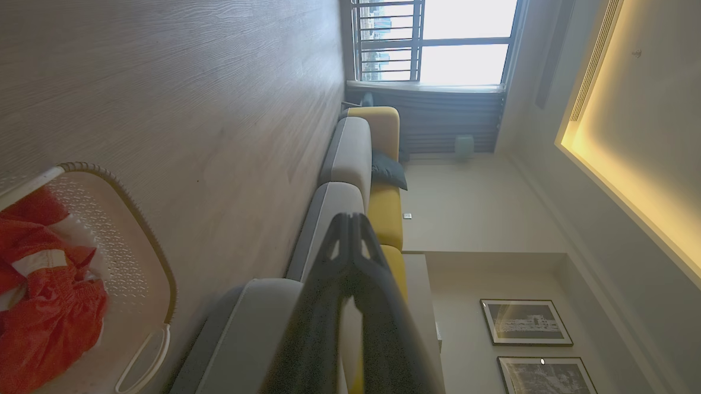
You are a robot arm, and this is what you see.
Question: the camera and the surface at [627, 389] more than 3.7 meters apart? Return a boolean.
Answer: False

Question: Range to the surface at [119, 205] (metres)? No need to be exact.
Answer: Around 0.4 meters

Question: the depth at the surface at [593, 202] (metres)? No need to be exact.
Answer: Around 2.5 meters

